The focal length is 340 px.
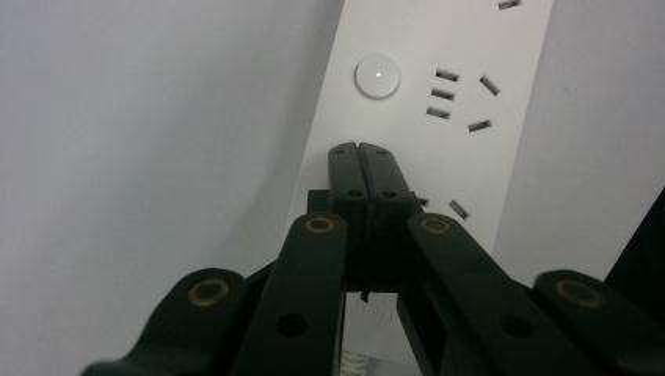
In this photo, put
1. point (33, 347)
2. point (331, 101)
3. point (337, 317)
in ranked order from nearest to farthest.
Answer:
point (337, 317) < point (331, 101) < point (33, 347)

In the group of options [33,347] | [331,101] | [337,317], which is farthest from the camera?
[33,347]

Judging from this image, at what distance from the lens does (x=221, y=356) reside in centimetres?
5.1

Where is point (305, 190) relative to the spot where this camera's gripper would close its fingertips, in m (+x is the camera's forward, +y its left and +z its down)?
(-0.008, 0.013, 0.005)

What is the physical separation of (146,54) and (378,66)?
99 millimetres

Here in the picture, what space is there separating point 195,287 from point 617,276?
0.168 metres

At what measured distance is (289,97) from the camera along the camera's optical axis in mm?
142

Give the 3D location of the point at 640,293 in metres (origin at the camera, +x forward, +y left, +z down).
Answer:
(0.143, -0.130, 0.045)

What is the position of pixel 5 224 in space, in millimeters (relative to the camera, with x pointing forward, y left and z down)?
(138, 134, 15)

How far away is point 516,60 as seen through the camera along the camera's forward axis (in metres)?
0.113

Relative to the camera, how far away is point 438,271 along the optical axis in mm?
62

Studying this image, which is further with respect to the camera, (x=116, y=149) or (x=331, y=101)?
(x=116, y=149)

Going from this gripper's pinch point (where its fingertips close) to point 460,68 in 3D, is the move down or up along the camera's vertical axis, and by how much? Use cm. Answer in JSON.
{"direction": "up", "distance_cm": 3.5}

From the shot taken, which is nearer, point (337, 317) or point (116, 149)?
point (337, 317)

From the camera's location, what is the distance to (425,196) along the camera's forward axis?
0.112m

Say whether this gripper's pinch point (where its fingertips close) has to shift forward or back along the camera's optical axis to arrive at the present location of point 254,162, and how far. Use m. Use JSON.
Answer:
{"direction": "forward", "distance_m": 0.033}

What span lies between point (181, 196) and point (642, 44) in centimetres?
20.5

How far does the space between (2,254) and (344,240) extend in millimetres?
153

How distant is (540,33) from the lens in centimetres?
11.4

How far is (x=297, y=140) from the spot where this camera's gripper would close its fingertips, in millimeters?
42

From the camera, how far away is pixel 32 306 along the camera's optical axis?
0.137 m

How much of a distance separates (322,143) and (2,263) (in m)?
0.141

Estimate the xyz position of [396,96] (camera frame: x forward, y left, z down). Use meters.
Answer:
(0.112, -0.021, -0.030)

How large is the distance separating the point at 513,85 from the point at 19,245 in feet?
0.652

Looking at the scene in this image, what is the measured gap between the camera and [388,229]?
0.082 meters

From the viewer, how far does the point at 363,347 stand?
0.102 meters
